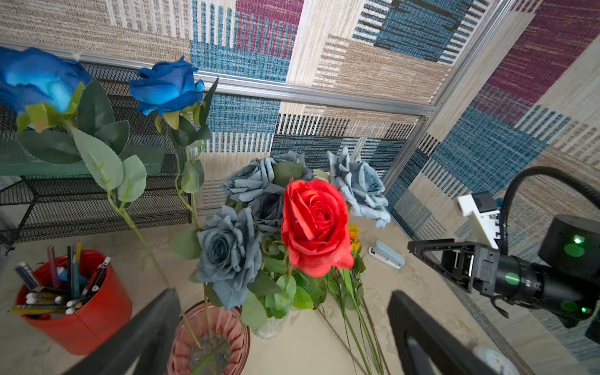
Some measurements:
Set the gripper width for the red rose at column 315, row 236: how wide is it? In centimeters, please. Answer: 6.1
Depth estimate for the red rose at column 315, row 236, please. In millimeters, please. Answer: 188
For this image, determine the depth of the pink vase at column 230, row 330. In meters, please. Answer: 0.292
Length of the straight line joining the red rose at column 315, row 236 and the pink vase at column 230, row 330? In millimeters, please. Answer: 209
